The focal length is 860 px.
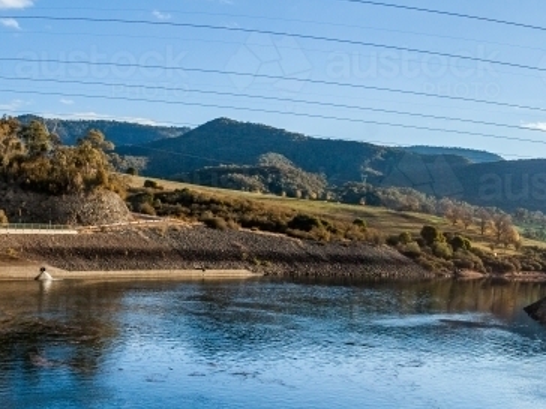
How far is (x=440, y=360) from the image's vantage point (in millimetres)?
43319

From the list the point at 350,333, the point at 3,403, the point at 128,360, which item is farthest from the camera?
the point at 350,333

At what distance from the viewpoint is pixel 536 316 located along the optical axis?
228 feet

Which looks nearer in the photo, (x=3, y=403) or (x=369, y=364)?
(x=3, y=403)

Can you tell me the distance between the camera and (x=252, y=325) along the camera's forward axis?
54706 millimetres

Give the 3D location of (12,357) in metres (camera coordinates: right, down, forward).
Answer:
(-11.71, 6.99, 39.73)

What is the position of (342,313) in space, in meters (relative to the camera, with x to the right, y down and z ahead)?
(5.46, 8.50, 65.57)

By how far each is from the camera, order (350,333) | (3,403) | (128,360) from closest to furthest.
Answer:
(3,403) → (128,360) → (350,333)

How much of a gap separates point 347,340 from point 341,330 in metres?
5.20

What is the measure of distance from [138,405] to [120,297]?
142 feet

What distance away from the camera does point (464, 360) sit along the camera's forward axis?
143ft

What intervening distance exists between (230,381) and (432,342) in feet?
64.7

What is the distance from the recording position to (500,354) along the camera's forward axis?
46221 millimetres

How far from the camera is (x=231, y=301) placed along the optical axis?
71523 millimetres

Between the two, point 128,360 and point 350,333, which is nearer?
point 128,360

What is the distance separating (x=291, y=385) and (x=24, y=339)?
59.2 ft

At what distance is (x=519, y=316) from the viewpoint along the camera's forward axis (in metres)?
70.2

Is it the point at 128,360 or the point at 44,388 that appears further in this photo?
the point at 128,360

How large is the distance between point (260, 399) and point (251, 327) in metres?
22.7

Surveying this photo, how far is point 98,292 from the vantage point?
3004 inches

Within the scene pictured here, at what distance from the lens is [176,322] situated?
2190 inches

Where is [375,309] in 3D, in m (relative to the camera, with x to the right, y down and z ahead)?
(8.66, 8.82, 70.80)

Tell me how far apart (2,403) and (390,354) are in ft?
70.9
